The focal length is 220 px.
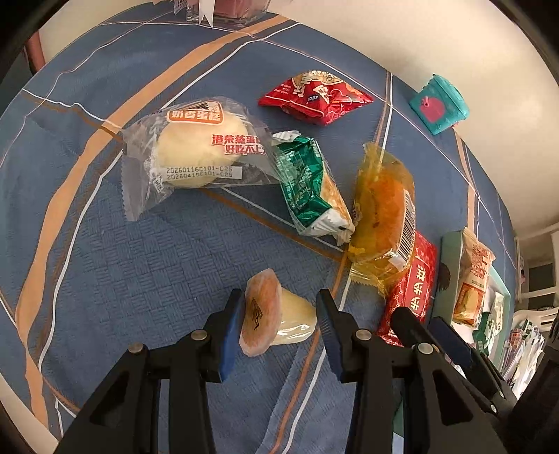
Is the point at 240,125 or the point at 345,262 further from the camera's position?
the point at 345,262

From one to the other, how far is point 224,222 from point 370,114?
0.210 meters

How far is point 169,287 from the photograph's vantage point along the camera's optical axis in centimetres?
11.7

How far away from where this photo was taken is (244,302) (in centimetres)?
11.0

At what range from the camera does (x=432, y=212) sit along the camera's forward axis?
201 mm

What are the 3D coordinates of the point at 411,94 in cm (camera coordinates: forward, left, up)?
(27.4, -25.0, 27.2)

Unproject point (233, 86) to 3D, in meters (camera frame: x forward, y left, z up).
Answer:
(0.163, 0.043, 0.146)

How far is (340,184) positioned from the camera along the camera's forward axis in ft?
0.554

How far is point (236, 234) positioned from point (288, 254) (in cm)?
3.7

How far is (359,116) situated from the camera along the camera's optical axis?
197 millimetres

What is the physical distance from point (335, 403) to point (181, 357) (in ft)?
0.435

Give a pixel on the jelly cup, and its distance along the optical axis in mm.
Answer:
(276, 314), 100 mm

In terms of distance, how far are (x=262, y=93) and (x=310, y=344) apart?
217mm

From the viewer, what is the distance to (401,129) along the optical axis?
0.716 ft

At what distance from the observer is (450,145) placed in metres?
0.271

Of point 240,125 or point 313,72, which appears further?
point 313,72

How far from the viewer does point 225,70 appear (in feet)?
0.544

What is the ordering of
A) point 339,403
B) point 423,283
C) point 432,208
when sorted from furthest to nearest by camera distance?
1. point 432,208
2. point 423,283
3. point 339,403
